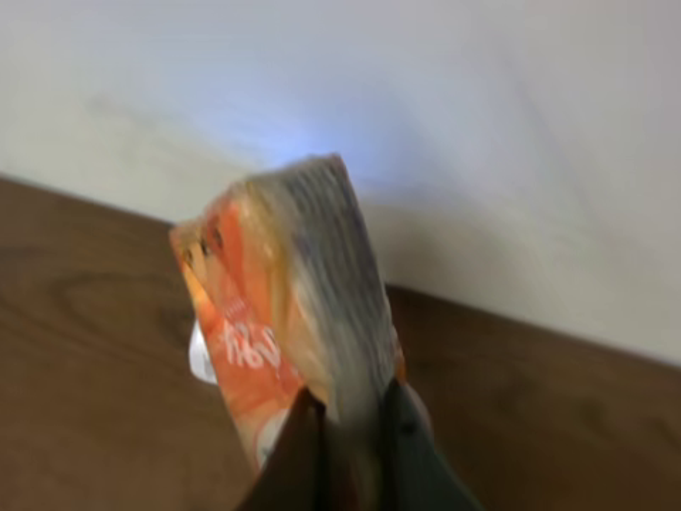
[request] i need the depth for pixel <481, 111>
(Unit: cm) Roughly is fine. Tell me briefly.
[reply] 32 cm from the camera.
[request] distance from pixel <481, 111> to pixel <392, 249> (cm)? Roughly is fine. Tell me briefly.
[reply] ~17 cm
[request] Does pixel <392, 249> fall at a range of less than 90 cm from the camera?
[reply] Yes.
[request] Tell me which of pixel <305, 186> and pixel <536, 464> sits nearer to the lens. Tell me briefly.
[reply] Should be pixel <305, 186>.
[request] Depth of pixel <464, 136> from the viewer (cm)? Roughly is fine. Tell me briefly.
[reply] It's roughly 33 cm from the lens.
